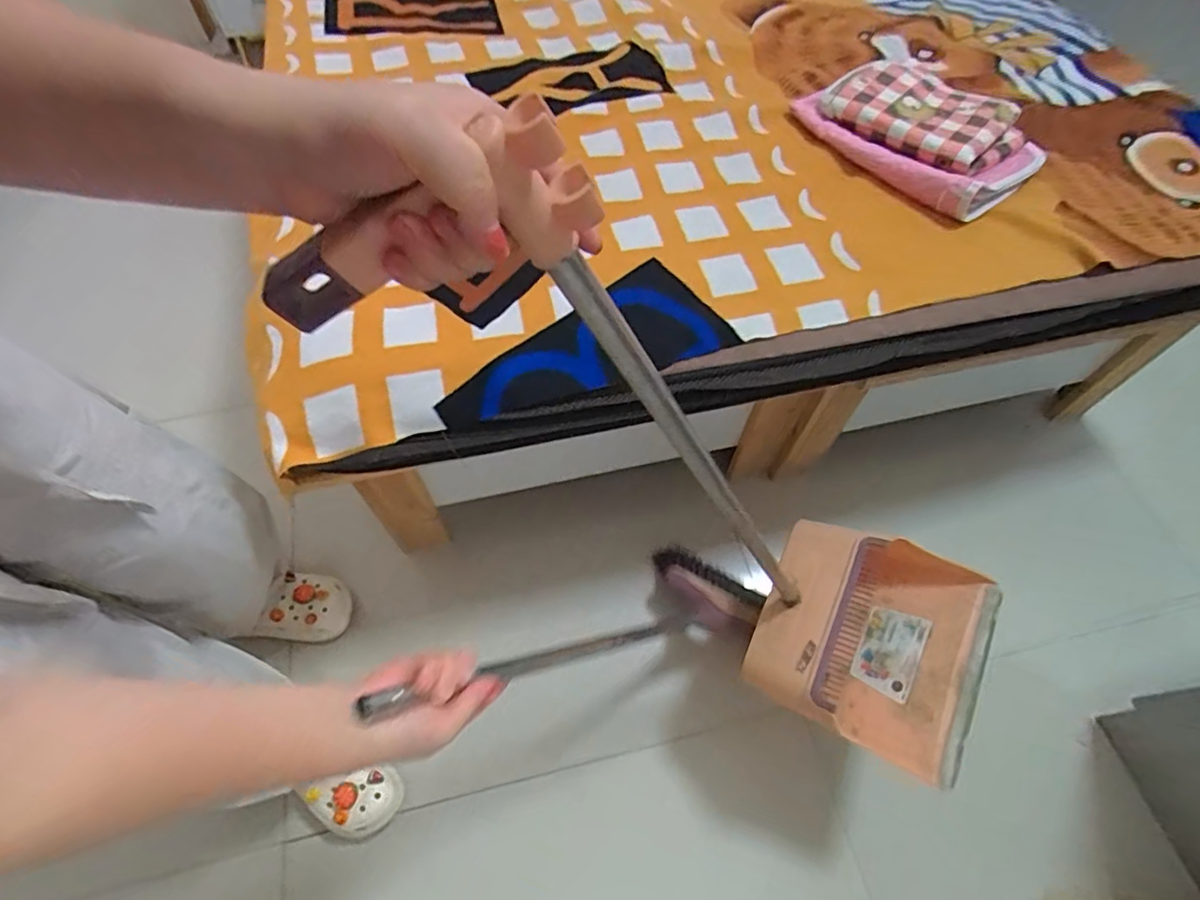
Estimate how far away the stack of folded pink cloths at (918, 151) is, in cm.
89.1
